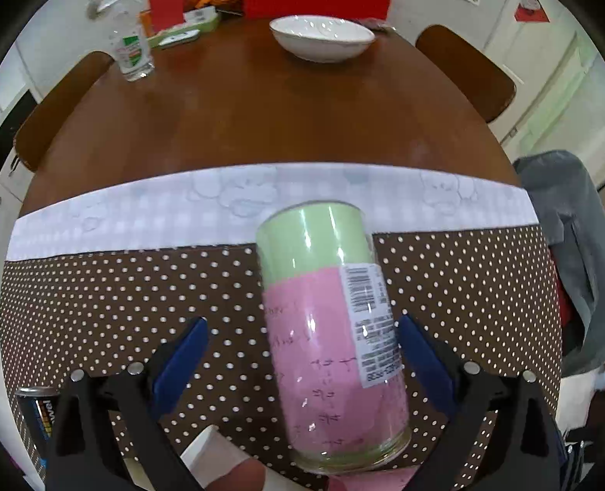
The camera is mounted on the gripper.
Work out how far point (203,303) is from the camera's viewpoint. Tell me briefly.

It's 0.160 m away.

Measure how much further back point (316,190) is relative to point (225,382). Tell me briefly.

Point (316,190) is 0.058 m farther back.

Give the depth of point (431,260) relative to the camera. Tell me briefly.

I'd say 0.182 m.

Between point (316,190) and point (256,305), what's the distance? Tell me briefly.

roughly 0.106 m

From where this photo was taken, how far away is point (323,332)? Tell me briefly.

Point (323,332) sits about 0.095 m away.

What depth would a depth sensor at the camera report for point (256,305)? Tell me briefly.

Estimated at 0.163 m.

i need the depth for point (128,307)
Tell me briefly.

Estimated at 0.153 m.

